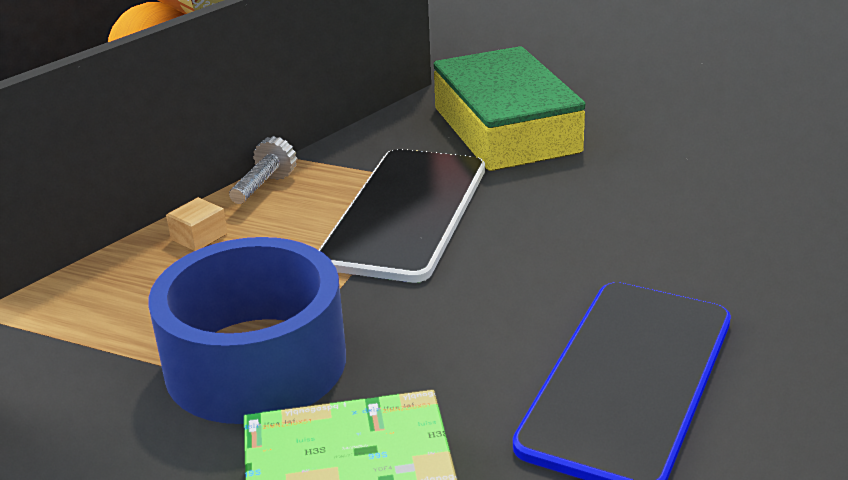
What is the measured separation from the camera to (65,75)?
60.1 cm

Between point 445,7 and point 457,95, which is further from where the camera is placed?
point 445,7

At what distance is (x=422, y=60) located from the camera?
832 mm

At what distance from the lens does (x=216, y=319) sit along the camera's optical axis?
57.9cm

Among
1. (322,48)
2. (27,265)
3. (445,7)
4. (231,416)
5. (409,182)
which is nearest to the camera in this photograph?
(231,416)

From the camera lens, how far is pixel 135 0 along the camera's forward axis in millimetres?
912

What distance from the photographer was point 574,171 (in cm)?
72.0

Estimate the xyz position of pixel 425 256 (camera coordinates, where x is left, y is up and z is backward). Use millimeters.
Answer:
(-1, -10, -623)

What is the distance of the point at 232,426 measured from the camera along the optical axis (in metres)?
0.518

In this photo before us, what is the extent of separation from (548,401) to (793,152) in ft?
1.056

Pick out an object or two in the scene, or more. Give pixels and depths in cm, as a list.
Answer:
- block (197, 224): 64.5 cm

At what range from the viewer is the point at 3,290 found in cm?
61.7

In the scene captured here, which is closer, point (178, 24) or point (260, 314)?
point (260, 314)

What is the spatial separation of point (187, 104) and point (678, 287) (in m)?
0.321

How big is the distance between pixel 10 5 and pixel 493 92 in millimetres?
387

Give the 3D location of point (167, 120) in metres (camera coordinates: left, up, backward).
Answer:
(0.160, 0.074, -0.665)

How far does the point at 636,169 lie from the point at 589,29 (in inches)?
10.11

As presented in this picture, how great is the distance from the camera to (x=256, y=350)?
497 millimetres
